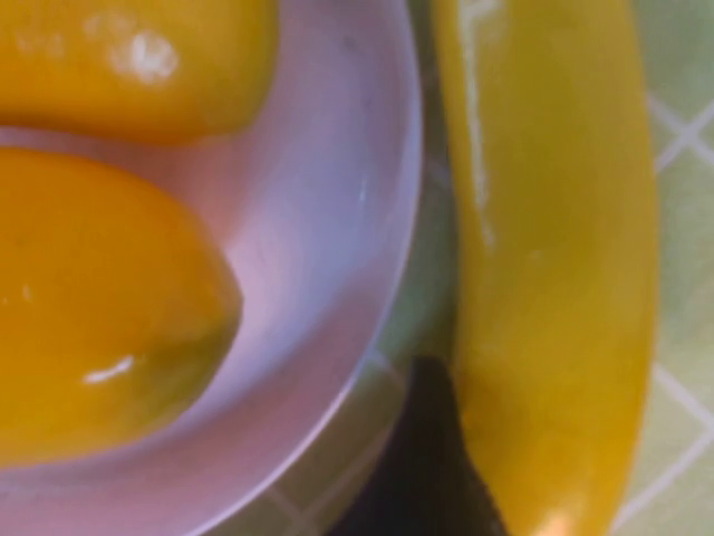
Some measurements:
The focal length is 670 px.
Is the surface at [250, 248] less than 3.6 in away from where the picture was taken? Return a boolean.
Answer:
false
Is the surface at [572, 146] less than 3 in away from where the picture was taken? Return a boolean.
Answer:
false
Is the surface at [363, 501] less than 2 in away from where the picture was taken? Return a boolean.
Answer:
false
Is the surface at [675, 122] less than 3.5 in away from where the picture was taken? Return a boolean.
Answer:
false
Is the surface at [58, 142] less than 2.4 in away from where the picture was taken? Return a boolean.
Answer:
false
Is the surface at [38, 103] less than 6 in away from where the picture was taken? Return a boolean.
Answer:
true
